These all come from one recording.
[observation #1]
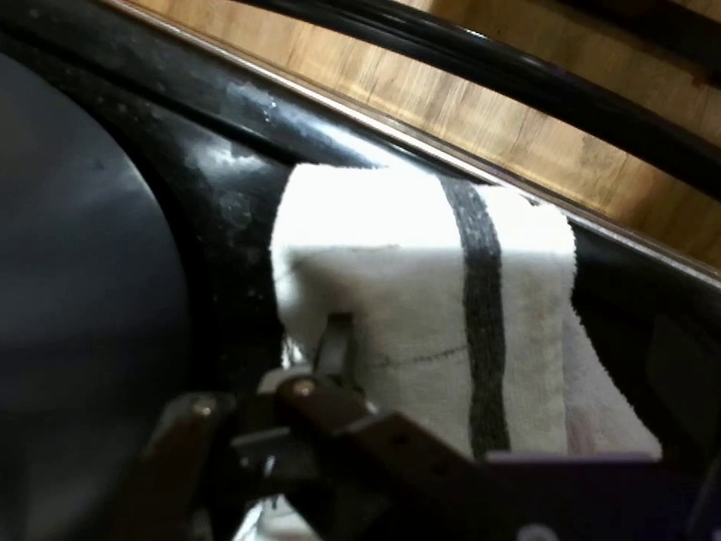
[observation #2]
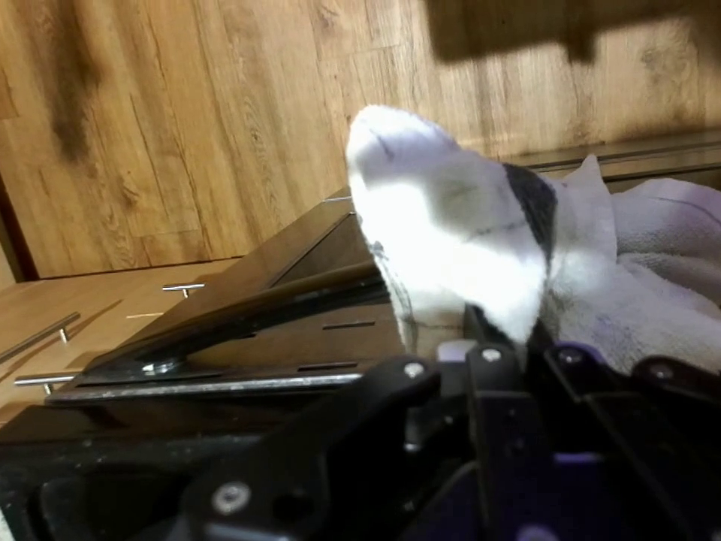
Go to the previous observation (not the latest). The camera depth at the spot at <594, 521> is 80 mm.
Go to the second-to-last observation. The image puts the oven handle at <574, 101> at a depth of 261 mm.
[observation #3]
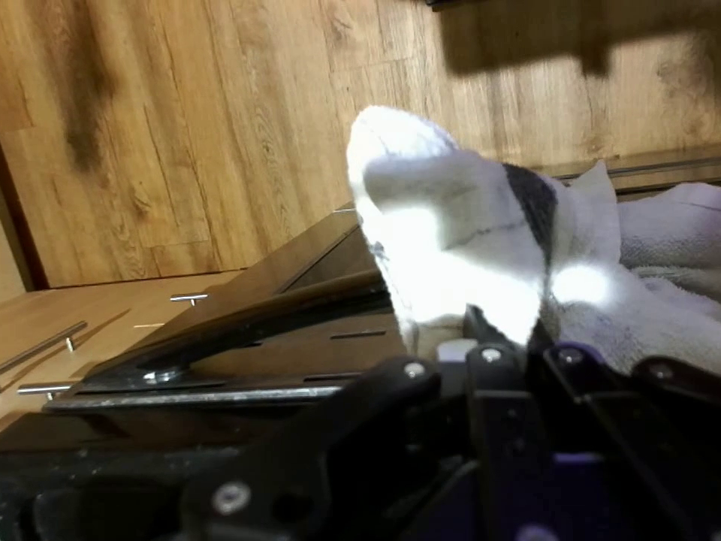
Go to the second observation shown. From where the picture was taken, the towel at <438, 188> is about 163 mm away.
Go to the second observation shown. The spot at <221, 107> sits 1192 mm from the camera.
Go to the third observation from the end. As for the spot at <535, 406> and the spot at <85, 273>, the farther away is the spot at <535, 406>.
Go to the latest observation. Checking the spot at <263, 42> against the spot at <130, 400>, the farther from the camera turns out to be the spot at <263, 42>.
